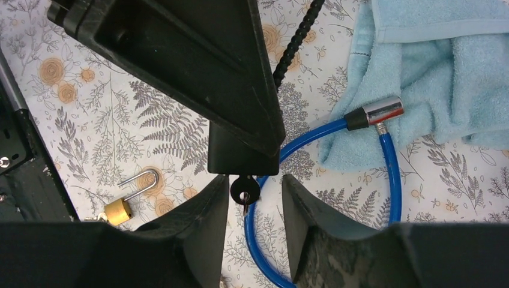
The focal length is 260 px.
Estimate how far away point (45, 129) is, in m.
0.361
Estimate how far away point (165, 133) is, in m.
0.342
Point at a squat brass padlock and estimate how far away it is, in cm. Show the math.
Pixel: (117, 209)
Opposite edges: (107, 217), (129, 206)
Size in pixels = √((129 - 107)² + (217 - 206)²) = 25 px
True size ≈ 3.0 cm
Depth = focal length · true size / size in pixels = 260 · 3.0 / 25 = 31.2 cm
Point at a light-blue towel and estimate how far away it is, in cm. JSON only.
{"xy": [444, 71], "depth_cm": 27.4}
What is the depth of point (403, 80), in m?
0.300
